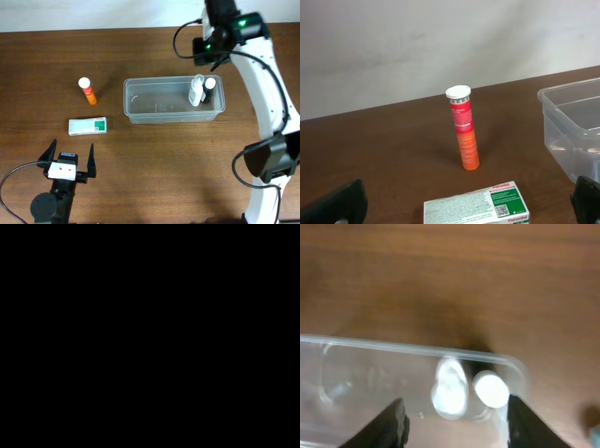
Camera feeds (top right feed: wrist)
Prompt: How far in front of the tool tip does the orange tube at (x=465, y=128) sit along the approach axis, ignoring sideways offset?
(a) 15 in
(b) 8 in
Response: (b)

